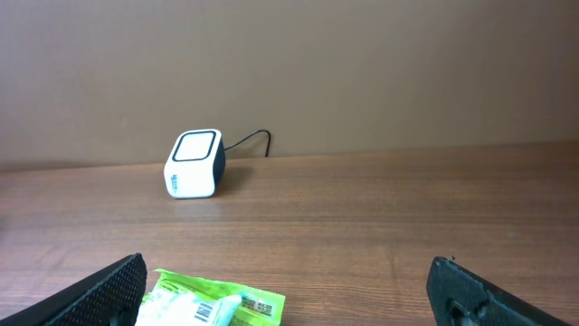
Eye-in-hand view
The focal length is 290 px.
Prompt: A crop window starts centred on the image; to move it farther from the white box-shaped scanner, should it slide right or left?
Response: right

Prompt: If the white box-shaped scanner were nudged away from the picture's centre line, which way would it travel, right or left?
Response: left

